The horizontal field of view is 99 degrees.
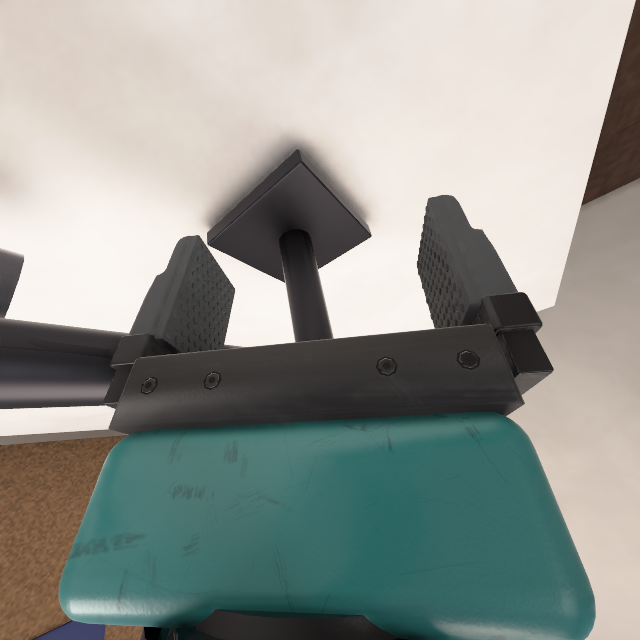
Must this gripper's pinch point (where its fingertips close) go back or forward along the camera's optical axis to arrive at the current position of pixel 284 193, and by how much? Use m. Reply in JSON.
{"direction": "forward", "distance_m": 0.116}

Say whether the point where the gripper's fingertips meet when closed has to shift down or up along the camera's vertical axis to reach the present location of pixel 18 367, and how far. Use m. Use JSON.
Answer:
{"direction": "down", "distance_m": 0.050}

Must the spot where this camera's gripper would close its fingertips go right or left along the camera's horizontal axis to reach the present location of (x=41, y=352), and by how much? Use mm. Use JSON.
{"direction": "left", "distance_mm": 105}

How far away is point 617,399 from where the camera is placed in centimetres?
134.6

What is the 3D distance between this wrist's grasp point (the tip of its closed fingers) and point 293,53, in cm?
15.3

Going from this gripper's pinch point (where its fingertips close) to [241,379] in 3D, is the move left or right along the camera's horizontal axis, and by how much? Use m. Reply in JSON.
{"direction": "left", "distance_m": 0.017}

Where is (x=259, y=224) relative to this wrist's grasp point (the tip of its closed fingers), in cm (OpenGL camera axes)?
(-5.7, 6.2, -14.2)

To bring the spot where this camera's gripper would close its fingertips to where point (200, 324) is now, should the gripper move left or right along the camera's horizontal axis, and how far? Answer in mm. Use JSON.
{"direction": "left", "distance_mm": 46}

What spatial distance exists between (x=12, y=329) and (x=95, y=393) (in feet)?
0.12

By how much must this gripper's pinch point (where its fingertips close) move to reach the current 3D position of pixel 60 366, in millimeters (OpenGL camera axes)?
(-101, -51, 18)

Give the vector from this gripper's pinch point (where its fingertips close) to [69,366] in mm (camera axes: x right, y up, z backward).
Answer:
(-99, -51, 17)

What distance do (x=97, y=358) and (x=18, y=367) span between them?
0.075 ft

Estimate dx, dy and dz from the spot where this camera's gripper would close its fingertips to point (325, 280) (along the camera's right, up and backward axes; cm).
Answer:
(1.1, 3.1, -30.7)

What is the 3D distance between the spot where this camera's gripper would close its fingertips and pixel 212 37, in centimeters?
15.8

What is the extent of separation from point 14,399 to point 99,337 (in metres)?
0.03

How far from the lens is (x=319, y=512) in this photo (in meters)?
0.05

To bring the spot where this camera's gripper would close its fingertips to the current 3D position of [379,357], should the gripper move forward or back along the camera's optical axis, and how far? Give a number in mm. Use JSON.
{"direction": "back", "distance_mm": 63}

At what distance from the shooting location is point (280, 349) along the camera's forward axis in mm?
71

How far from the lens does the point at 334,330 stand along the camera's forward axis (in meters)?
0.63

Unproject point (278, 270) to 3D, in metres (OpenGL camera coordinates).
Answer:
(-0.052, 0.062, -0.343)
